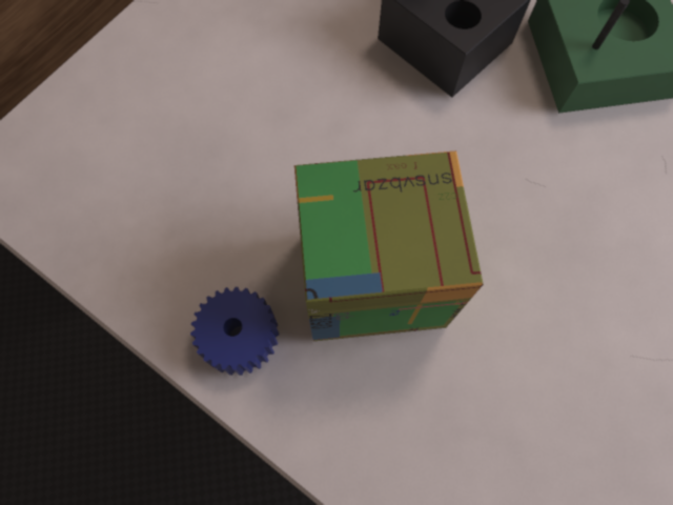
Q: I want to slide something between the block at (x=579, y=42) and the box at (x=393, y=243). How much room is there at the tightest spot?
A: 0.10 m
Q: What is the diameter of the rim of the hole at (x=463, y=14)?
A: 0.02 m
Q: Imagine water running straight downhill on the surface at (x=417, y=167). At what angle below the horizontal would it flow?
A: 0 degrees
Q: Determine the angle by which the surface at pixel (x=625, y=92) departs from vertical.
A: 0 degrees
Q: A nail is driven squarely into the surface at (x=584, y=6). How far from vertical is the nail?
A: 0 degrees
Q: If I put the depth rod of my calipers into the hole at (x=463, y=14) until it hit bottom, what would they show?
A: 0.02 m
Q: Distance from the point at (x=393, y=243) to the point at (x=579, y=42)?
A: 0.18 m
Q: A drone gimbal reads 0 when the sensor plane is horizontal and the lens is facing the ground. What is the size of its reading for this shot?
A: 20 degrees
